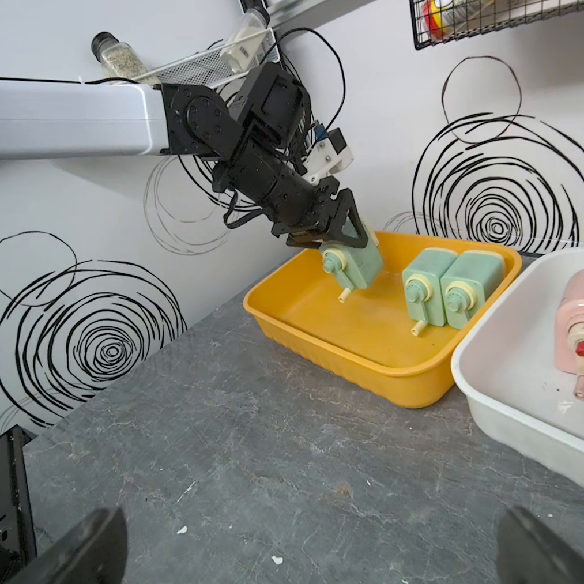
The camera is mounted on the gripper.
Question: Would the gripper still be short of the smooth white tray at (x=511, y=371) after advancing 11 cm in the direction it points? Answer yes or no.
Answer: Yes.

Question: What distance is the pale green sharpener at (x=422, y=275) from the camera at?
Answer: 48.5 cm.

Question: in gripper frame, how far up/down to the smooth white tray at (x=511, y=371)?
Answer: 15.4 cm down.

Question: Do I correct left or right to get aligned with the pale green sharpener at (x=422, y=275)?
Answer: Right.

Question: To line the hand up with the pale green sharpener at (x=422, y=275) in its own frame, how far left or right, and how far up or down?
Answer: 13.8 cm right; 9.6 cm down.

